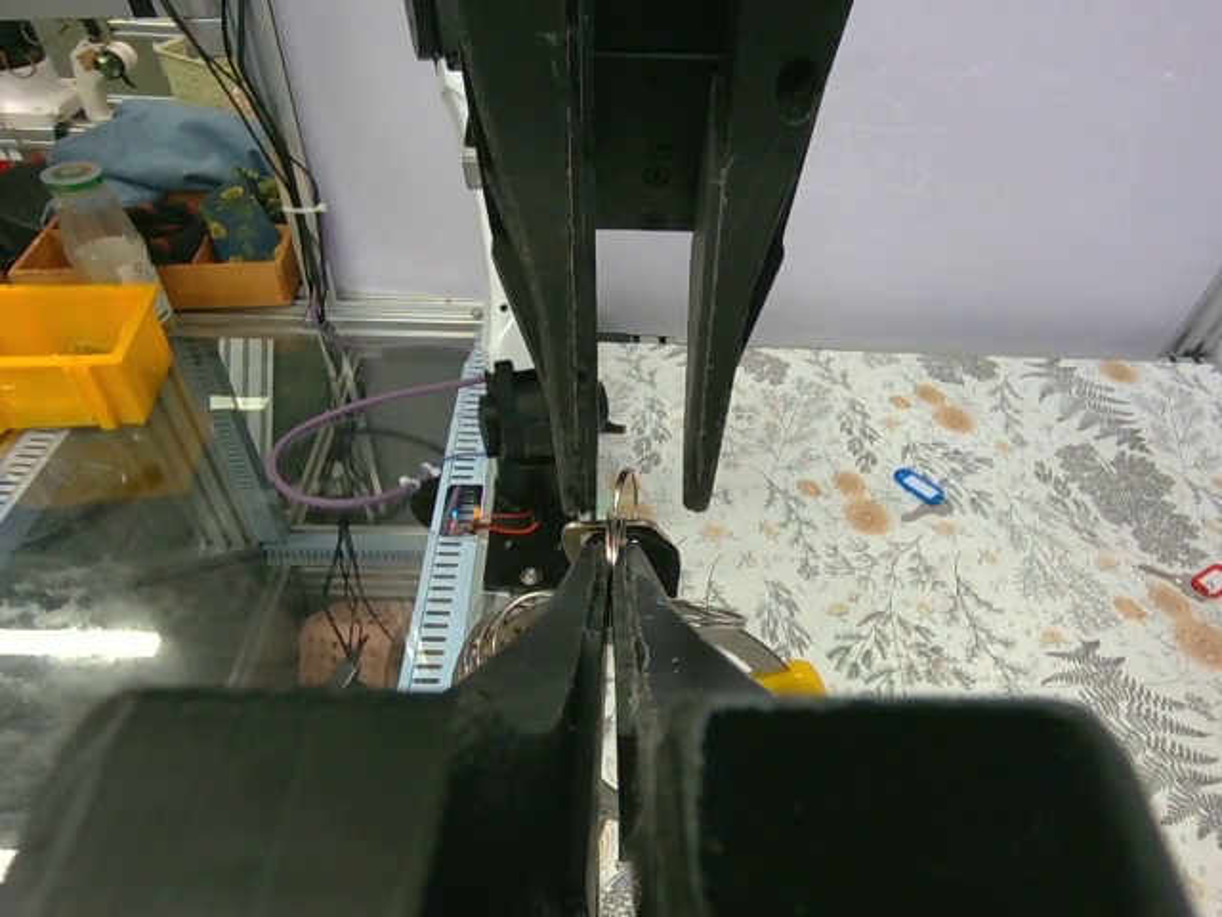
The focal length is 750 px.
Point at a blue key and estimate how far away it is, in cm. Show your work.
Position in the image: (917, 490)
Opposite edges: (896, 470), (944, 502)
Span in pixels = √((944 - 896)² + (502 - 470)²) = 58 px
Physical span ≈ 4.9 cm
Distance from the camera = focal length · physical span / span in pixels = 750 · 4.9 / 58 = 63.4 cm
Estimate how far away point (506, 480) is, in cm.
59.0
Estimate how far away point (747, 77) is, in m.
0.12
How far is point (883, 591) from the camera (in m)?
0.58
